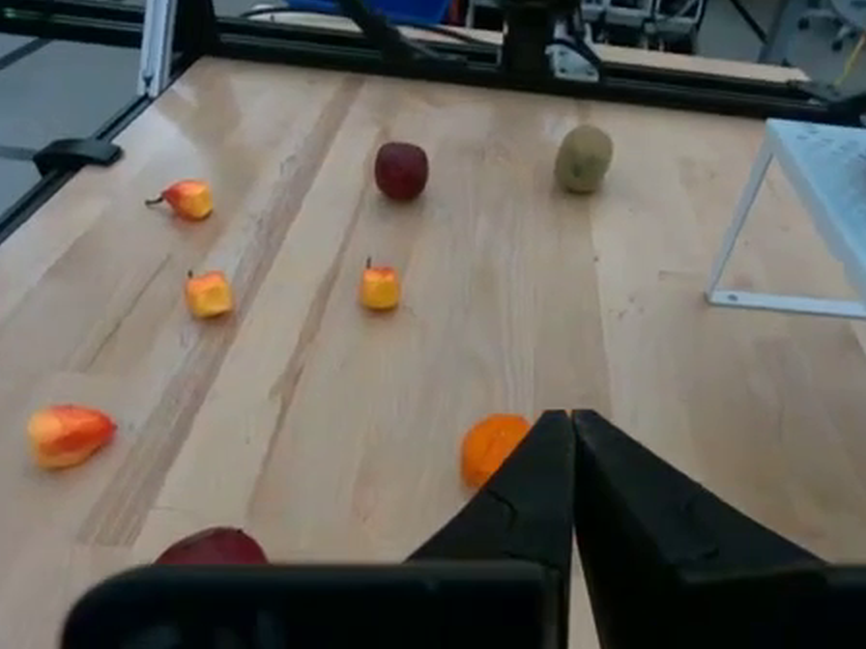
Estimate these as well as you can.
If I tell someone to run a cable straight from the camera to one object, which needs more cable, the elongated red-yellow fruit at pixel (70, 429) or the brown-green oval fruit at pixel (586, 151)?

the brown-green oval fruit

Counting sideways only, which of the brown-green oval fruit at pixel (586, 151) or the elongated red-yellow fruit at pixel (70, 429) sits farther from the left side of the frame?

the brown-green oval fruit

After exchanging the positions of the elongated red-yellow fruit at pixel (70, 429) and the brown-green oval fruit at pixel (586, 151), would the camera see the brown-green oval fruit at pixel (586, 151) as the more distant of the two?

no

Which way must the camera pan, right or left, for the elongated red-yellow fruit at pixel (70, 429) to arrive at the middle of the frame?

left

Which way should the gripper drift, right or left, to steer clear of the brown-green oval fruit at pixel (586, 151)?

left

